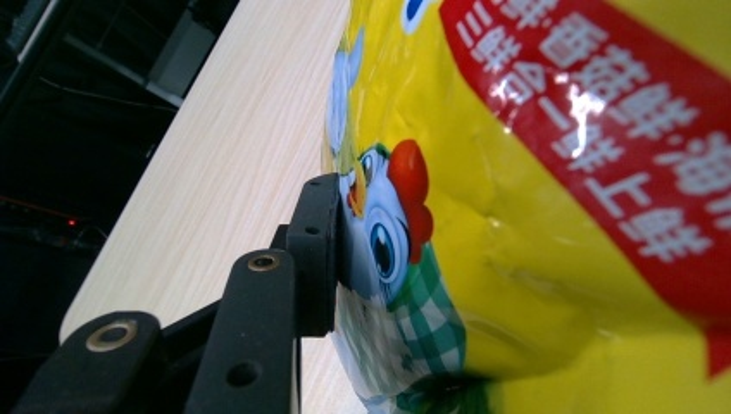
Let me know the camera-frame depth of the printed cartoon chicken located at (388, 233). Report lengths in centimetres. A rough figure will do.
7

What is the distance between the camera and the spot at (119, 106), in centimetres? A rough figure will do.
160

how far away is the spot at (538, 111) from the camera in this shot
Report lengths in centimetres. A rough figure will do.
5

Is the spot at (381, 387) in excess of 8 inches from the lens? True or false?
False

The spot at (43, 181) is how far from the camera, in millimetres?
1541

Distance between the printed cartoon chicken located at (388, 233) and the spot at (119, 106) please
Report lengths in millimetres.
1908

